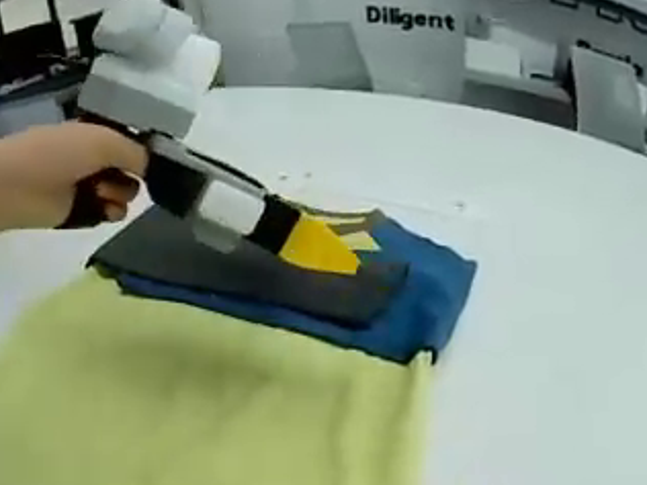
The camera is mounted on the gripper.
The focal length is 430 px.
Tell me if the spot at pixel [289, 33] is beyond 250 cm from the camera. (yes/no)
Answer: No.
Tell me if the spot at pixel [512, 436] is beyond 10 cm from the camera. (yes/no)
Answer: Yes.
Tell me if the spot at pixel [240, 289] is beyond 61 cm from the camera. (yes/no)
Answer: No.
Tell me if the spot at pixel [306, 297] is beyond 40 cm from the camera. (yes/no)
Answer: No.
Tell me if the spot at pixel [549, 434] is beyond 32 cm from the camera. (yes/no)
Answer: No.
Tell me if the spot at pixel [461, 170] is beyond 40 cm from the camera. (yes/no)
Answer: Yes.
